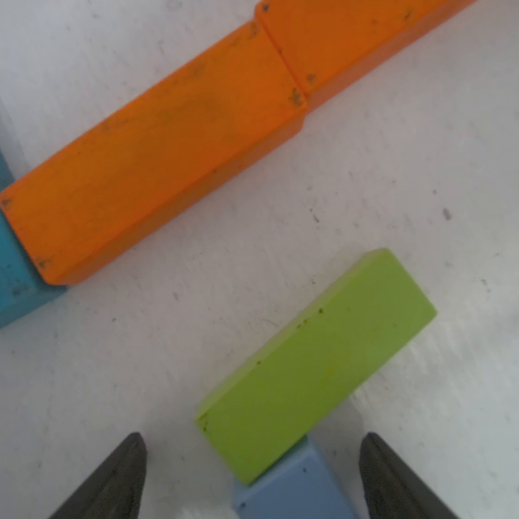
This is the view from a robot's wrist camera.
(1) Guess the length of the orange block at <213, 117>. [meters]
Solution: Probably 0.088 m.
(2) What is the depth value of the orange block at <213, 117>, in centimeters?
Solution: Approximately 8.3 cm.
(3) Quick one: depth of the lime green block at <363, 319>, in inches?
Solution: Around 3.3 in.
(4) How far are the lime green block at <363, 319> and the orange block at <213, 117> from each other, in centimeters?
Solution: Around 6.9 cm, point to point.
